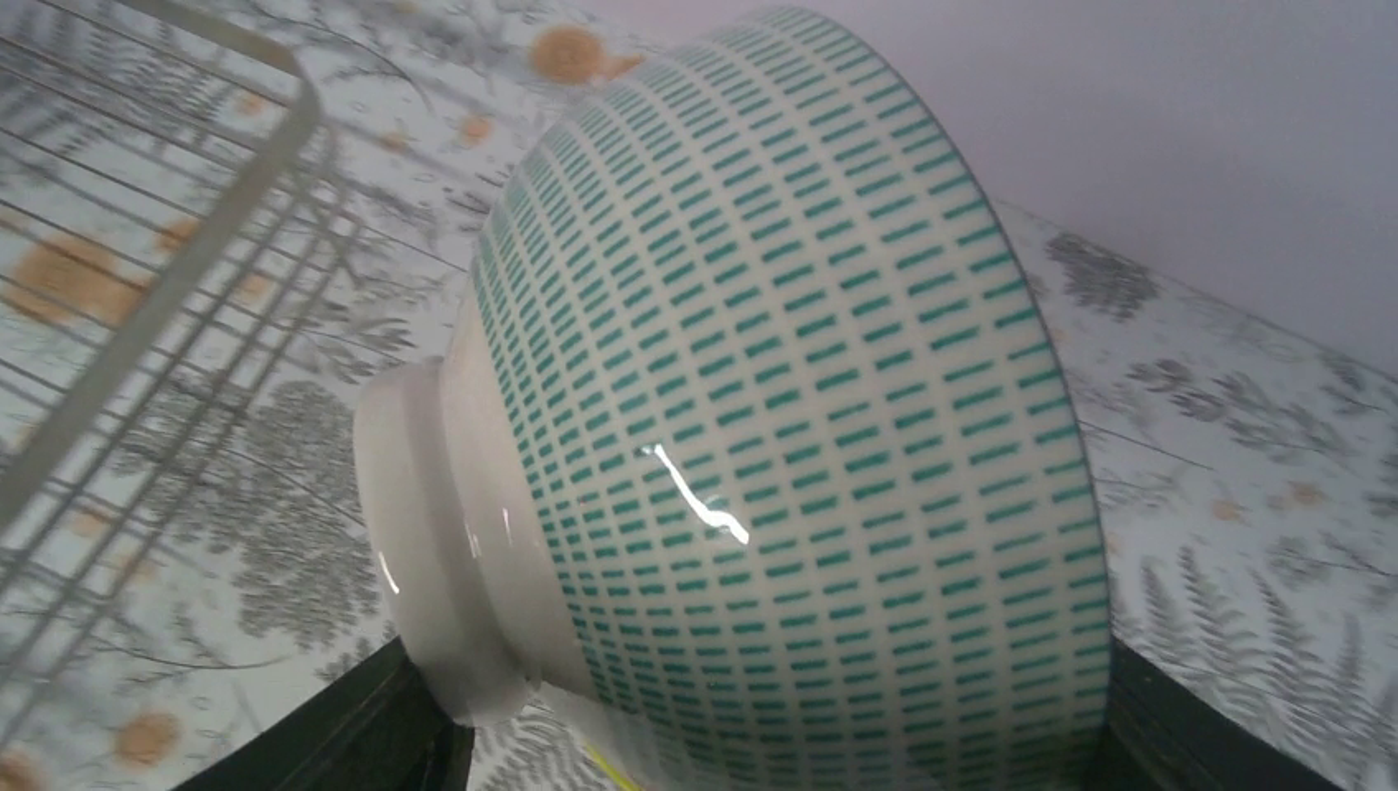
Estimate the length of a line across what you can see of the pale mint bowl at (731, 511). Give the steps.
Real span ≈ 7.1 cm
Opposite edges: (363, 401), (1067, 398)
Span in pixels = sqrt((1067 - 363)^2 + (401 - 398)^2) = 704 px
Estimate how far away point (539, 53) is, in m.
0.381
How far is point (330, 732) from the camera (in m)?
0.061
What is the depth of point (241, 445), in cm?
30.5
